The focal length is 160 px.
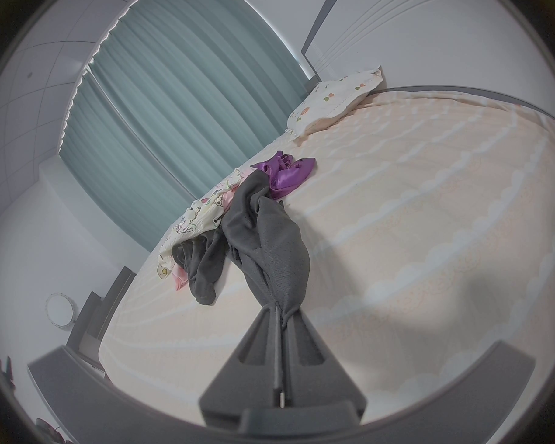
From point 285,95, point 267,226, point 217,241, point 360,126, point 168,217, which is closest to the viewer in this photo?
point 267,226

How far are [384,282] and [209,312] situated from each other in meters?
0.237

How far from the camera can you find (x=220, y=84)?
43.02 inches

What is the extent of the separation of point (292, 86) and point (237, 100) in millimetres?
513

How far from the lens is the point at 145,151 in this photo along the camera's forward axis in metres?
1.365

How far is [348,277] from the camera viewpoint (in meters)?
0.133

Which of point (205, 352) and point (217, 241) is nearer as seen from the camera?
point (205, 352)

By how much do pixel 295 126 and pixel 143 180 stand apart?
1.998m

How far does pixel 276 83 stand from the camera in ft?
3.733

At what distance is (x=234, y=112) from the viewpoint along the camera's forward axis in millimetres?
1262

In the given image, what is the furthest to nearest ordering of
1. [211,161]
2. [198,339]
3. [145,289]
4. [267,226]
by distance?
[211,161], [145,289], [198,339], [267,226]

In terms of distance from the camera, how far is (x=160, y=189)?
166.2cm

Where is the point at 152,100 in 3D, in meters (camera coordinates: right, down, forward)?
(-1.250, -1.225, 1.063)

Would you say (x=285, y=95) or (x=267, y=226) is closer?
(x=267, y=226)

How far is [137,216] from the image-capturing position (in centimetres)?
187.2

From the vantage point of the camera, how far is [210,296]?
0.732 feet

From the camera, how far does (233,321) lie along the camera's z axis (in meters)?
0.175

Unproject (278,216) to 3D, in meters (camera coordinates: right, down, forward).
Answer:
(0.001, -0.005, 0.159)

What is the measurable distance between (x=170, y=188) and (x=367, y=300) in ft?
6.970

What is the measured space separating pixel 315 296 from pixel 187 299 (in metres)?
0.276

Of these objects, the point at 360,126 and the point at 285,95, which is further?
the point at 285,95

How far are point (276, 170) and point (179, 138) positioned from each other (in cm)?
159.4

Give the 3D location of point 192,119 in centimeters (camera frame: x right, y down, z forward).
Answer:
(-82.5, -99.7, 125.5)
